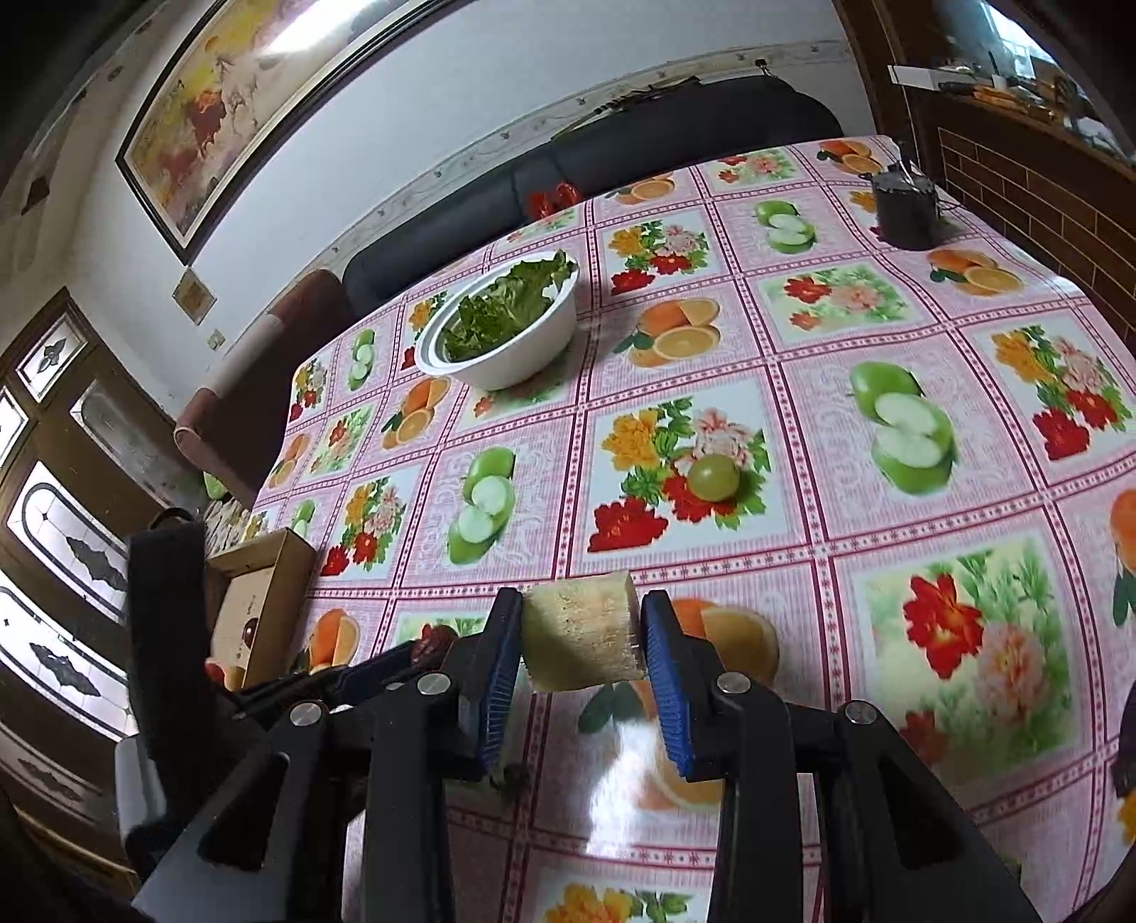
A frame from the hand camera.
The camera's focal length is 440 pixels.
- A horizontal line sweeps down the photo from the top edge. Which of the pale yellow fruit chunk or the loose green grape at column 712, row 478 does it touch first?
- The loose green grape
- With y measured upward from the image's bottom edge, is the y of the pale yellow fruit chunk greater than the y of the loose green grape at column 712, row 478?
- No
